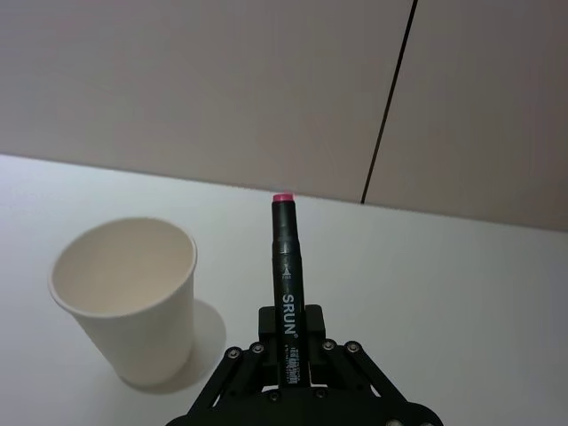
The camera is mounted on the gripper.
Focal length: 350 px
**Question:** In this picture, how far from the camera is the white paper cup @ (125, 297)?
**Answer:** It's about 27.7 cm away.

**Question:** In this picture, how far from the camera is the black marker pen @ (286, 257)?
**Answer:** It's about 16.4 cm away.

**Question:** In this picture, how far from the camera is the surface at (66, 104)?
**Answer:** It's about 44.7 cm away.

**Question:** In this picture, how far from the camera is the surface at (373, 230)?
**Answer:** It's about 39.8 cm away.

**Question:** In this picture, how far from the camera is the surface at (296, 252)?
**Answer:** It's about 16.6 cm away.

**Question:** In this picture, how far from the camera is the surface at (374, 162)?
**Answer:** It's about 44.1 cm away.

